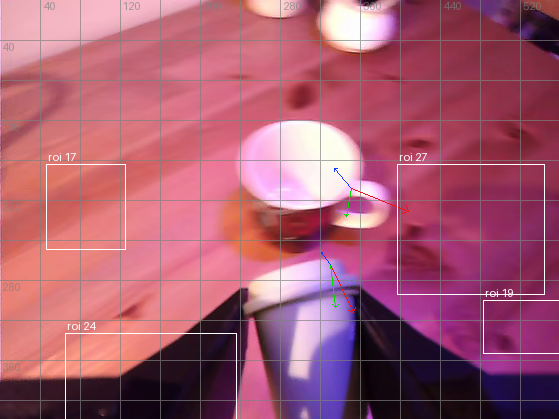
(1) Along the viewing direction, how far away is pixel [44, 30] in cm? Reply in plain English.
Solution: The camera depth at pixel [44, 30] is 43.2 cm.
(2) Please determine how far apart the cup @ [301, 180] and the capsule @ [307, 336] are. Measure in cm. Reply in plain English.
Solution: Between the cup @ [301, 180] and the capsule @ [307, 336], the distance is 25.2 cm.
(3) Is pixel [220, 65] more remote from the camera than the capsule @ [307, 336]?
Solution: yes
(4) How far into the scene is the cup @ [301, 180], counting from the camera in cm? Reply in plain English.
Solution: The cup @ [301, 180] is at a depth of 34.3 cm.
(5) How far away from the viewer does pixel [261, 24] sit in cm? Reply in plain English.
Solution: The estimated depth of pixel [261, 24] from the camera is 51.0 cm.
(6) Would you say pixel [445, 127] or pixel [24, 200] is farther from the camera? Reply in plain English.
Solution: Measured from the camera, the farther of pixel [445, 127] and pixel [24, 200] is pixel [445, 127].
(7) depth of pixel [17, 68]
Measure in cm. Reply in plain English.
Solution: The range from the camera to pixel [17, 68] is 44.1 cm.
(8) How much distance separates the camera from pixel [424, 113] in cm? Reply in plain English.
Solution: The distance between the camera and pixel [424, 113] comes out to 42.9 cm.
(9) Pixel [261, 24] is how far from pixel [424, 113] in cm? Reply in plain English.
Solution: From pixel [424, 113] to pixel [261, 24] it is 23.7 cm.
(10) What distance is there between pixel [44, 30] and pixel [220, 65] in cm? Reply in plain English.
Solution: Going straight from pixel [44, 30] to pixel [220, 65] covers 19.2 cm.
